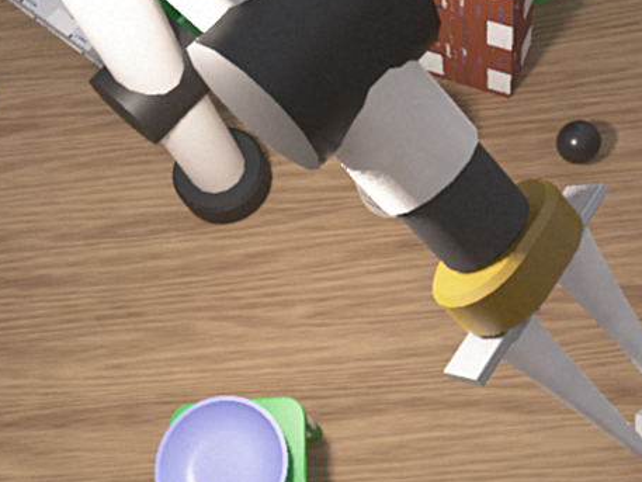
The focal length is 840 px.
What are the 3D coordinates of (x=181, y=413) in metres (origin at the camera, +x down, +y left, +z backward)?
(0.125, 0.100, -0.618)

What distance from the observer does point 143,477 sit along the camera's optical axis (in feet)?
2.347

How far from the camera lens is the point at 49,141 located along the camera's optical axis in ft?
2.810

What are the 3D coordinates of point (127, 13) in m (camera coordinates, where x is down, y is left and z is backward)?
(-0.135, 0.115, -0.508)

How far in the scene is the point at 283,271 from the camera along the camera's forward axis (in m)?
0.759

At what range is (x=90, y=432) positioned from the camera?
0.738m

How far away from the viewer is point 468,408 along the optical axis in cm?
68.4

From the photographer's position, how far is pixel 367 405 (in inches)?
27.60

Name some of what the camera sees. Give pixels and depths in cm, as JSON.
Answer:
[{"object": "bowl", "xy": [221, 465], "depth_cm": 61.6}, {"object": "ball", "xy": [578, 142], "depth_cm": 71.0}]

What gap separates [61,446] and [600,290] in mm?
523

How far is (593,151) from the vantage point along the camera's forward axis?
714 millimetres

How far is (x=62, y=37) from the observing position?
35.46 inches
